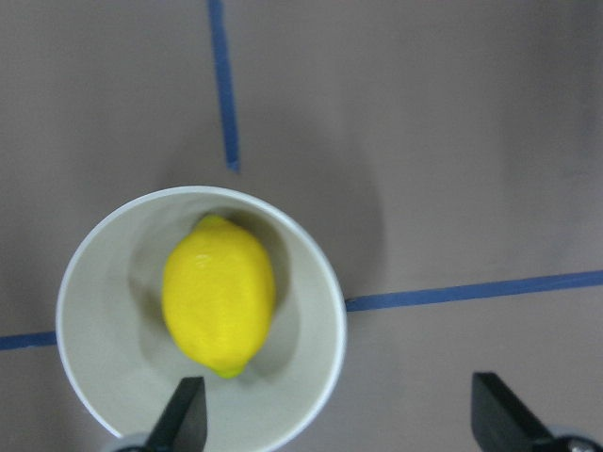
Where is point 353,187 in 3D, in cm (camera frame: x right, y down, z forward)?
(3.2, -2.5, 28.2)

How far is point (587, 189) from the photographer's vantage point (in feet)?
0.901

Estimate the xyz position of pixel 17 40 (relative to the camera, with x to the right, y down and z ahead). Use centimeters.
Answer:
(-18.4, -12.0, 27.9)

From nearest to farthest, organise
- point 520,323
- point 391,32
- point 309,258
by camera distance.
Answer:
point 309,258
point 391,32
point 520,323

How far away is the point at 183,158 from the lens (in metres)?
0.285

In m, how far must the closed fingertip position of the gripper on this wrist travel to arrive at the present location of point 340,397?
0.158

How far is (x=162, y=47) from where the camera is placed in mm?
275

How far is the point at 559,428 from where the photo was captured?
299 mm

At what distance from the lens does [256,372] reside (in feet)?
0.966

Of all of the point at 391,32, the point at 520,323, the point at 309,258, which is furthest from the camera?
the point at 520,323

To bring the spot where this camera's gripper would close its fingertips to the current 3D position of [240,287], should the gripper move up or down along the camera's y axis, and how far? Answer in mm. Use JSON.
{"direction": "up", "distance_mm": 25}

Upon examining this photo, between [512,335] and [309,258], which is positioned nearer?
[309,258]

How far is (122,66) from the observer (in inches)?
10.95

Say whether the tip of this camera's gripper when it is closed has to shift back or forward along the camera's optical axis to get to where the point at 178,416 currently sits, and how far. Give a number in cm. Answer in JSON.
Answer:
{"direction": "back", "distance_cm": 4.0}

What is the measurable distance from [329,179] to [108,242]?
0.135 m

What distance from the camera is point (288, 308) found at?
0.281 meters

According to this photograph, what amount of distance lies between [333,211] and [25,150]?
8.18 inches

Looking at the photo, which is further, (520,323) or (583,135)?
(520,323)

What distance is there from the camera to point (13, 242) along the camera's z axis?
0.987ft

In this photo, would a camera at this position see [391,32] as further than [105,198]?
No

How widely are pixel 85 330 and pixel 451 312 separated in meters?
0.225

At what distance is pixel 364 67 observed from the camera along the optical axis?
27.0cm

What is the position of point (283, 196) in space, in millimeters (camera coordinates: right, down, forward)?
(-13, -19, 285)

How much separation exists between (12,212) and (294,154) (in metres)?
0.197

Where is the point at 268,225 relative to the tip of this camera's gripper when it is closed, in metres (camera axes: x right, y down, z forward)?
(-0.032, -0.058, 0.093)

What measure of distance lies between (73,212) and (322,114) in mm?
179

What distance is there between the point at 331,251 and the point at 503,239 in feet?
0.365
